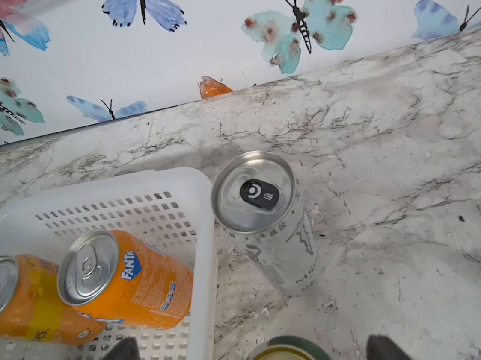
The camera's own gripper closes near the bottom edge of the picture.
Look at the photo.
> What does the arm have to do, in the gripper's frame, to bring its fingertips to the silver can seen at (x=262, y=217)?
0.3 in to the right, 0.1 in up, 3.2 in forward
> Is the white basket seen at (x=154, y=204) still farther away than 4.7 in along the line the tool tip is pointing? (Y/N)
Y
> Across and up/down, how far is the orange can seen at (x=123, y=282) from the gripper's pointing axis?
3.6 in to the left, 2.4 in down
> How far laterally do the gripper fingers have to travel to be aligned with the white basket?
3.6 in to the left
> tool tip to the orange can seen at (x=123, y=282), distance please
5.8 in
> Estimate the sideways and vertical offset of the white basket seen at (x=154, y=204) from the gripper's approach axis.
3.6 in to the left, 1.8 in down
